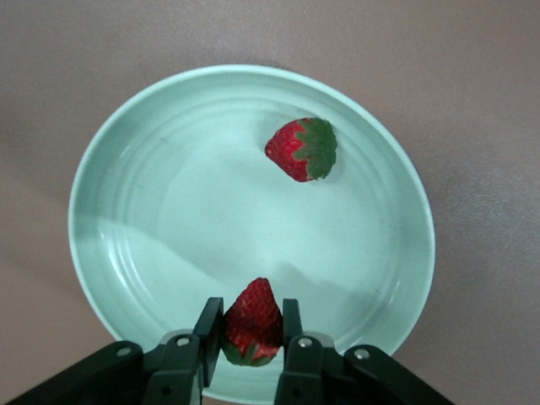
Prompt: Which of these is closer to the viewer: the round pale mint-green glossy plate located at 184,214 or the strawberry located at 302,147? Reply in plain English.
Response: Between the round pale mint-green glossy plate located at 184,214 and the strawberry located at 302,147, the one more in the foreground is the strawberry.

Prompt: Give me the width of the strawberry located at 302,147, please. Reply in plain English.
Response: A gripper closing on the strawberry located at 302,147 needs an opening of about 2.9 cm.

